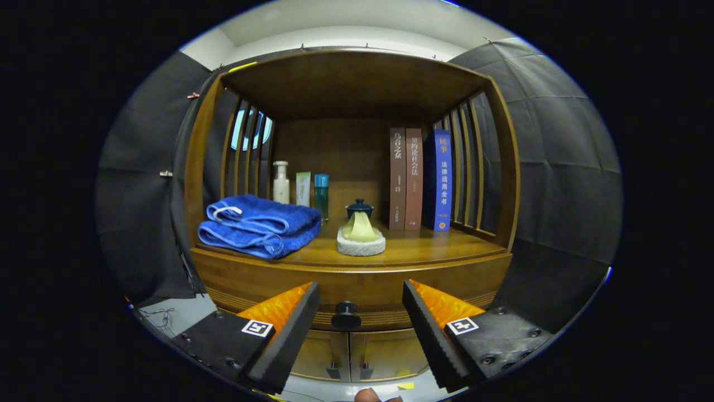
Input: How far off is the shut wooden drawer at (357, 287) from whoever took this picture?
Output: 209 millimetres
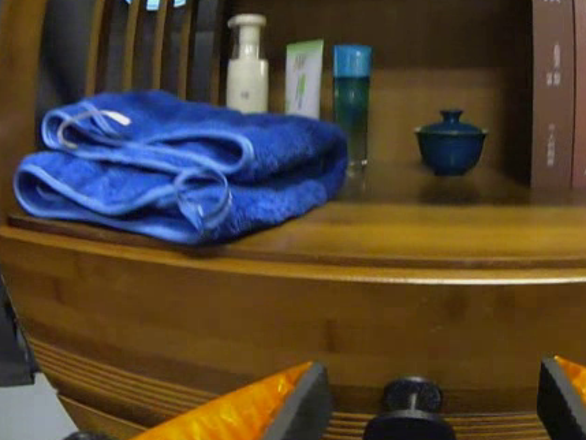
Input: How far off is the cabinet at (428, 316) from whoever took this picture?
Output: 172 millimetres
